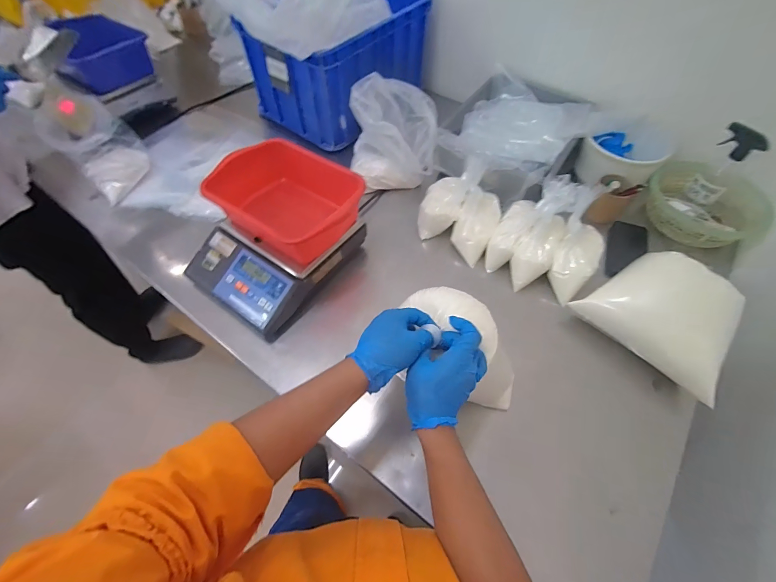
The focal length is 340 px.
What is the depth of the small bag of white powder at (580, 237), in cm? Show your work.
Opposite edges: (604, 187), (559, 303)
Physical size: about 25.7 cm
Size in the image = sqrt((604 - 559)^2 + (303 - 187)^2) = 124 px
Depth = focal length * physical size / size in the image = 340 * 25.7 / 124 = 70.5 cm
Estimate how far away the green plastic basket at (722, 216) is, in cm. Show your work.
Opposite edges: (647, 184), (768, 229)
Physical size: about 30.8 cm
Size in the image = sqrt((768 - 647)^2 + (229 - 184)^2) = 129 px
Depth = focal length * physical size / size in the image = 340 * 30.8 / 129 = 81.2 cm
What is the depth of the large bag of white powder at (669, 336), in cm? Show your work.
Opposite edges: (568, 303), (714, 405)
Physical size: about 33.2 cm
Size in the image = sqrt((714 - 568)^2 + (405 - 303)^2) = 178 px
Depth = focal length * physical size / size in the image = 340 * 33.2 / 178 = 63.4 cm
